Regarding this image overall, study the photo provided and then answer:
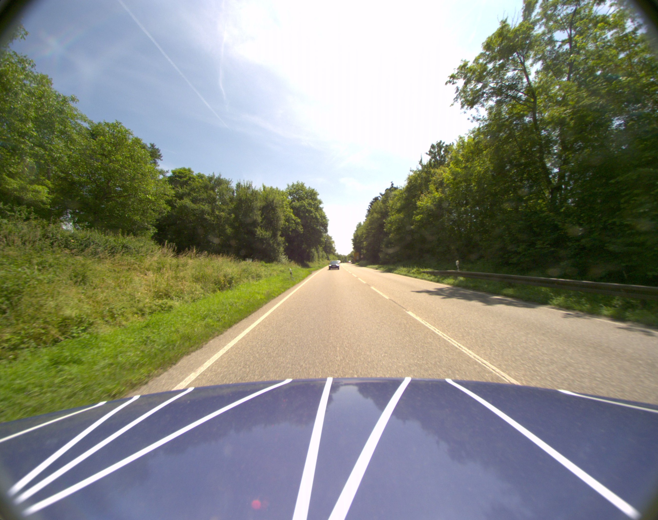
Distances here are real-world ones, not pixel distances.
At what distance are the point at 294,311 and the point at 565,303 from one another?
27.0 feet

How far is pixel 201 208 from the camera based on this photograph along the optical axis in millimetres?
26640

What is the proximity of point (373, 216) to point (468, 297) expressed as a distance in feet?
158

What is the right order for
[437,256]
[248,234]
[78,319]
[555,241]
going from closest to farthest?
[78,319] → [555,241] → [437,256] → [248,234]

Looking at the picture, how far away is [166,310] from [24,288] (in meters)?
3.09

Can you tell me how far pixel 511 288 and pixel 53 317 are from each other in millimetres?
13854

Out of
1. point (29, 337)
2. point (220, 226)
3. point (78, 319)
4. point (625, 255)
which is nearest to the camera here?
point (29, 337)

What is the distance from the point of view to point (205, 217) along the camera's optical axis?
26.1m

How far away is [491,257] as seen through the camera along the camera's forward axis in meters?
16.8

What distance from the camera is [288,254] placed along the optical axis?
45.7 meters

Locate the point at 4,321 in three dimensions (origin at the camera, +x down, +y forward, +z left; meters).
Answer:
(1.13, 4.44, 6.25)

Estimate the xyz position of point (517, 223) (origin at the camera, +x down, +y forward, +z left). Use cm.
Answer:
(-222, 1327, -1079)

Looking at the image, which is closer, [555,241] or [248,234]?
[555,241]

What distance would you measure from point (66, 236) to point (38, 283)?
434 inches

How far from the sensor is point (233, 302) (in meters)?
8.68

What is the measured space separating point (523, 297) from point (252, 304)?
9538 millimetres

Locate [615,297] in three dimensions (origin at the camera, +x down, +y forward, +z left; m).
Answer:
(0.87, 5.76, -7.11)

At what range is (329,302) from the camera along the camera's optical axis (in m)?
9.10

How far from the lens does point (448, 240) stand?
2116cm

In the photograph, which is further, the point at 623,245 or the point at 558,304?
the point at 623,245

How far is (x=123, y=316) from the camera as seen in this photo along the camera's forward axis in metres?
6.30

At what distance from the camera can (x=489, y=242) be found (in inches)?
644

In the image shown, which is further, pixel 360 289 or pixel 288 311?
pixel 360 289
